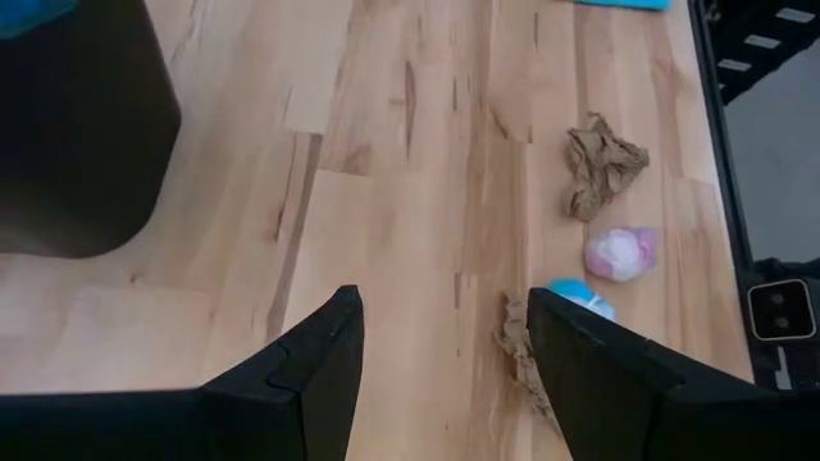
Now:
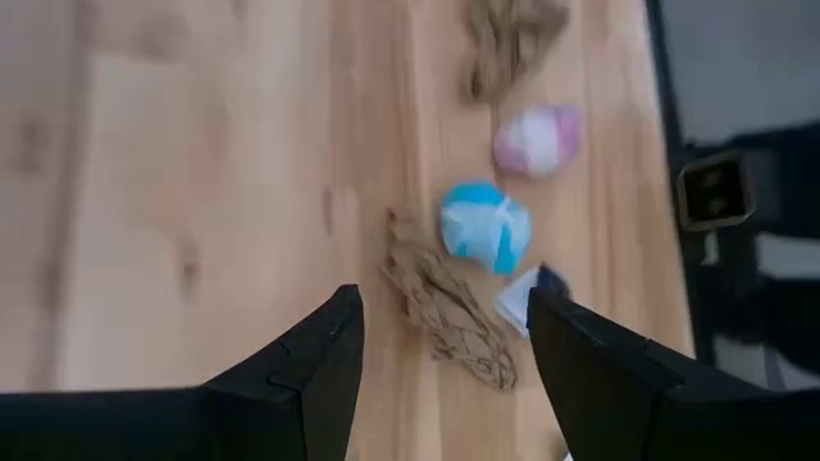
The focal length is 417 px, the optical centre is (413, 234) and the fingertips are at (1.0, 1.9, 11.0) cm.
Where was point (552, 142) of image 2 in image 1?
[633, 255]
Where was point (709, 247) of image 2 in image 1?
[781, 359]
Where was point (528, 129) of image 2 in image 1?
[613, 244]
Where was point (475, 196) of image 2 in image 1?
[570, 291]
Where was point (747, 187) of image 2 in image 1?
[810, 311]
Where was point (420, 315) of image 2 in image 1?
[525, 378]
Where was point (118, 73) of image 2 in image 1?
[329, 181]
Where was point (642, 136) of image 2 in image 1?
[712, 256]
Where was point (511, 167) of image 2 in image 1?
[599, 272]
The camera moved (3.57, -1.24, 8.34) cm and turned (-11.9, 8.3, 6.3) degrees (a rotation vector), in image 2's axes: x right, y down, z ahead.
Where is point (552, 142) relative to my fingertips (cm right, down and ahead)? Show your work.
Match in image 1: (633, 255)
Lens distortion: small
With the camera's turn undone = (633, 255) rotated by (11.9, -8.3, -6.3) degrees = (560, 149)
Parallax in x = 560 − 552 = 8 px, too small to triangulate
Depth ≈ 24.3 cm
Right of the camera = (x − centre x) × depth / focal length = (552 − 413) × 24.3 / 417 = 8.1 cm
Down from the camera = (y − centre y) × depth / focal length = (142 − 234) × 24.3 / 417 = -5.4 cm
From the fingertips = (right, down, depth) − fingertips = (8.1, -5.4, 24.3) − (1.0, 1.9, 11.0) = (7.1, -7.3, 13.3) cm
Is that point where the fingertips would close? no
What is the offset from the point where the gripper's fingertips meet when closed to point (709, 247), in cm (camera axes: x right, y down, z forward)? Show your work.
Match in image 1: (781, 359)
Lens distortion: small
With the camera's turn undone = (781, 359) rotated by (11.9, -8.3, -6.3) degrees = (682, 229)
Parallax in x = 682 − 709 = -27 px
Pixels from centre = 682 − 413 = 269 px
Depth = (focal length × move right − pixels from centre × move ahead) / parallax = (417 × 3.57 − 269 × 8.34) / (-27) = (1488.69 − 2243.46) / (-27) = -754.77 / (-27) = 28.0 cm
Right of the camera ≈ 20.1 cm
Down from the camera ≈ 0.9 cm
From the fingertips = (right, down, depth) − fingertips = (20.1, 0.9, 28.0) − (1.0, 1.9, 11.0) = (19.1, -1.0, 17.0) cm
Is that point where the fingertips would close? no
